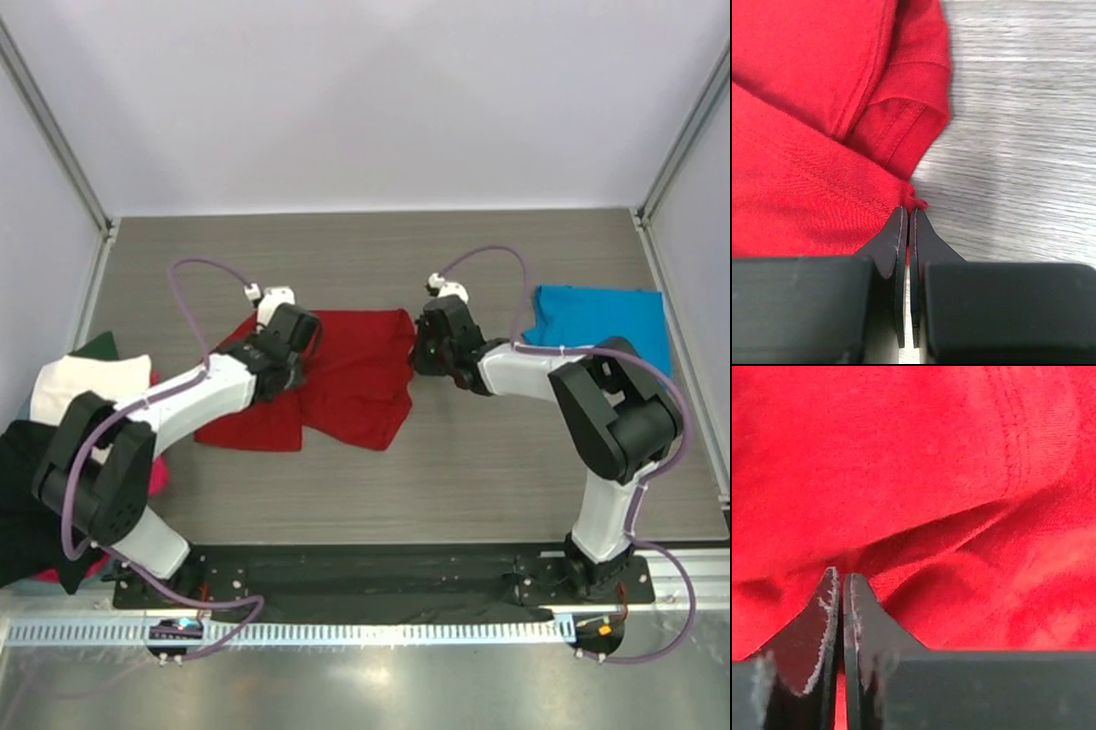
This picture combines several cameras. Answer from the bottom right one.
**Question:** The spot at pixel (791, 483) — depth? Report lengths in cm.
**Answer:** 15.2 centimeters

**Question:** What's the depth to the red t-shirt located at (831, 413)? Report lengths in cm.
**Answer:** 15.3 centimeters

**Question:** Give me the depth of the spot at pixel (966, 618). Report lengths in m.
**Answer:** 0.178 meters

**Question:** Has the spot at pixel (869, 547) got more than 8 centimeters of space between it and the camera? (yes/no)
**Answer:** yes

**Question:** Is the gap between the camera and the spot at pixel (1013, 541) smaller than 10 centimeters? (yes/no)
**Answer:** no

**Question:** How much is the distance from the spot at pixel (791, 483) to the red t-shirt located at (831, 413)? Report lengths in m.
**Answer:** 0.026 meters

